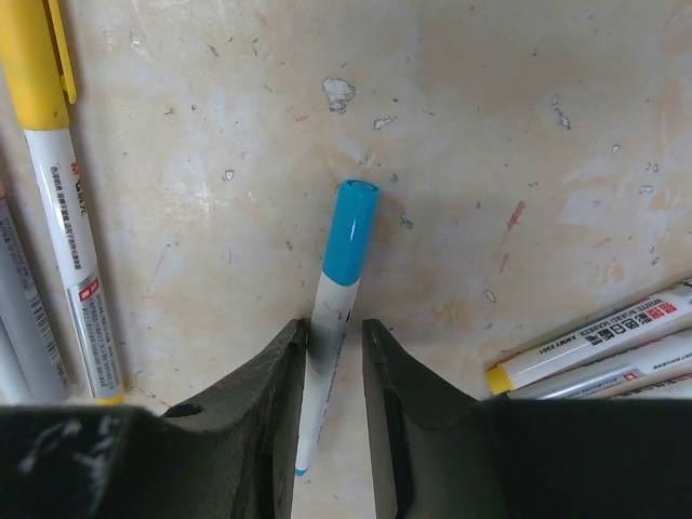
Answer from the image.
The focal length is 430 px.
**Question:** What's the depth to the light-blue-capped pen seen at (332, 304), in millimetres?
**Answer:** 136 millimetres.

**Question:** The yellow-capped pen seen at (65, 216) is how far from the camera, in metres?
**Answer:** 0.117 metres.

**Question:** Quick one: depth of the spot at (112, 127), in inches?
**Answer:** 4.6 inches.

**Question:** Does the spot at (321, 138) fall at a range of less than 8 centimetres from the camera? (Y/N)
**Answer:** N.

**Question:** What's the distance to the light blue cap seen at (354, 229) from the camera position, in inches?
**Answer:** 4.9 inches.

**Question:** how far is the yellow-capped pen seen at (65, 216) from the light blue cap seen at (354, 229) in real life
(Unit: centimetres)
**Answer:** 8.1 centimetres.

